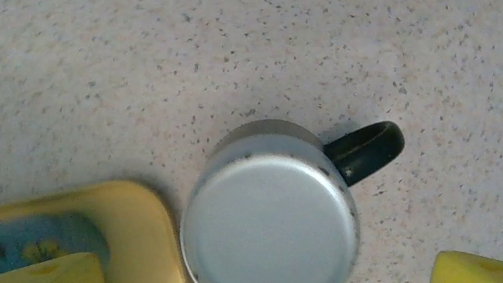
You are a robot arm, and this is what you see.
What's the sideways direction that gets the gripper in line with the shiny black handle at pixel (370, 147)?
right
For a robot that picked up the shiny black handle at pixel (370, 147), which way would it carry it to reach the mug at pixel (273, 232), left or right in the frame?
left
Looking at the frame, which way is the mug at pixel (273, 232) from the shiny black handle at pixel (370, 147), up or down?
down
Would the gripper's fingertips pass the shiny black handle at pixel (370, 147) on a forward move of 17 cm? Answer yes or no.
yes
